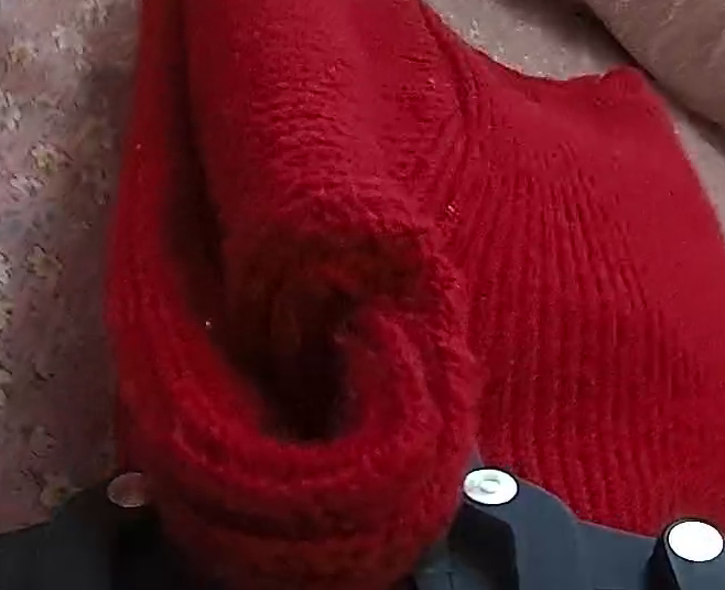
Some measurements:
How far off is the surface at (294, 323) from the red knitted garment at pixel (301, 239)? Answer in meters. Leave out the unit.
0.012
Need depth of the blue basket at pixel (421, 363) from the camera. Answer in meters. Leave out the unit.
not visible
